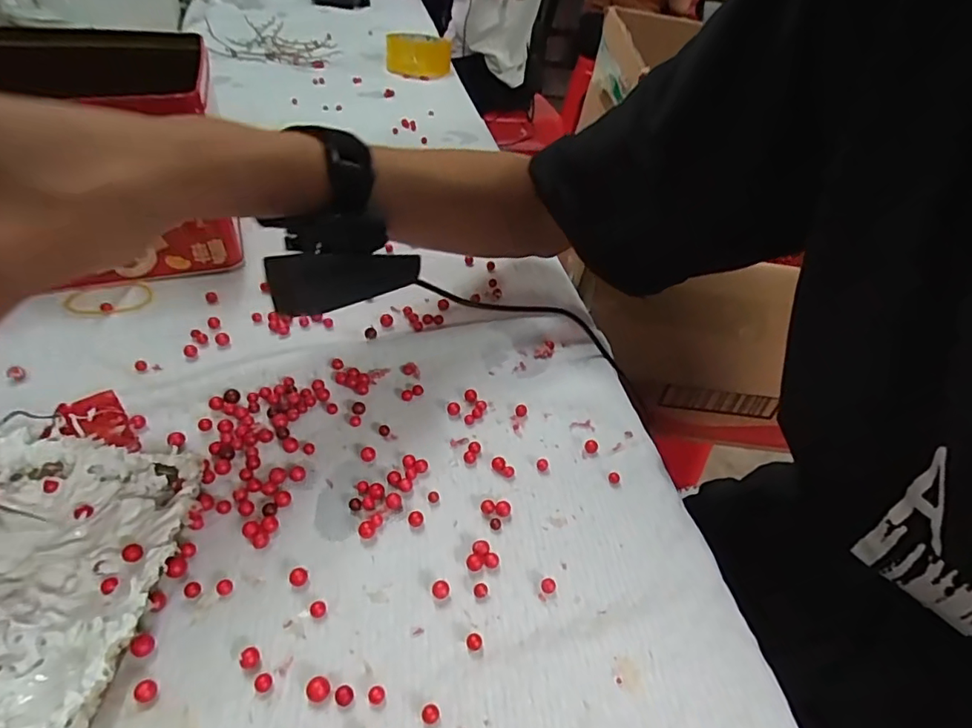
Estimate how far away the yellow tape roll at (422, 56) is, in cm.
92.6
